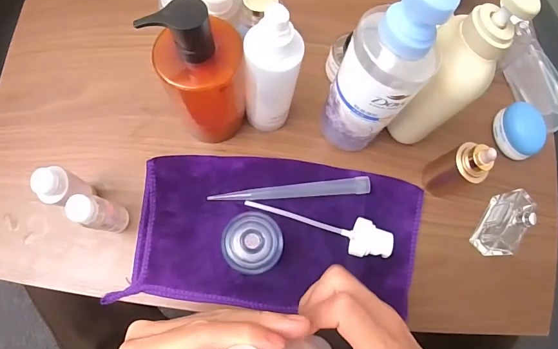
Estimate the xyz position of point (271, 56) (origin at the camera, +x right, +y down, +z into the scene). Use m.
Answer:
(-0.003, -0.080, 0.263)

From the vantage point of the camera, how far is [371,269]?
0.376 metres

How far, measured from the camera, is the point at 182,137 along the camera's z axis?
40.7 centimetres

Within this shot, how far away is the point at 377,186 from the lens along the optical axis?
1.333 ft

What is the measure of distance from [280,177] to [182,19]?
200mm

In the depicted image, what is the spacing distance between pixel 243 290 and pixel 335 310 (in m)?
0.162

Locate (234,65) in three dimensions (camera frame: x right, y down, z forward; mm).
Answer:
(-33, -87, 305)

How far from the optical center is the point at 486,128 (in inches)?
17.05

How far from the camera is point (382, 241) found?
370 mm

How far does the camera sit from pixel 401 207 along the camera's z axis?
0.404 meters

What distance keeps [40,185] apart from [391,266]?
1.104 ft

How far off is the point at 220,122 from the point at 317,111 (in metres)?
0.111

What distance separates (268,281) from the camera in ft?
1.249

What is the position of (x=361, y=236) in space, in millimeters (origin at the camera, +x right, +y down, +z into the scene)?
(80, 57, 373)

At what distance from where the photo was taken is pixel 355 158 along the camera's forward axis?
0.424 metres

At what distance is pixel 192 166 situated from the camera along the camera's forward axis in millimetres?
395
